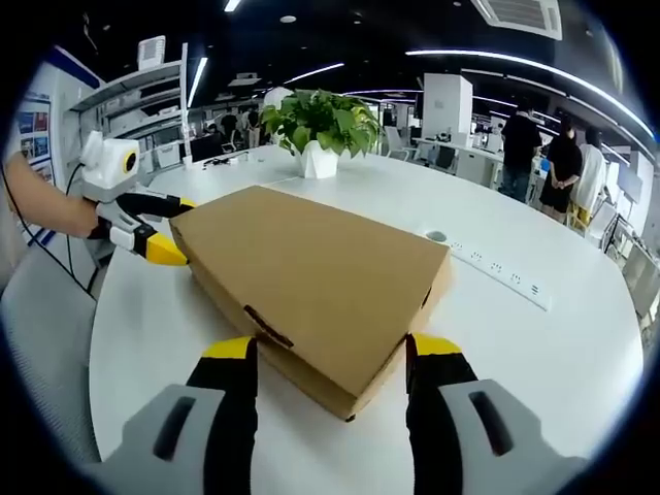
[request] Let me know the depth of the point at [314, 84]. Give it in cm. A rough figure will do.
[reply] 525 cm
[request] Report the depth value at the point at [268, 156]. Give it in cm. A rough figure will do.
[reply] 116 cm
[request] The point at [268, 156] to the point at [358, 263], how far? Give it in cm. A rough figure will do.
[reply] 120 cm
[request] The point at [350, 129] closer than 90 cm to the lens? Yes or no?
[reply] yes
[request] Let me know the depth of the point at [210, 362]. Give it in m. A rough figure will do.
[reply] 0.08 m
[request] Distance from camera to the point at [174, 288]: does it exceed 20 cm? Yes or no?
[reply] yes
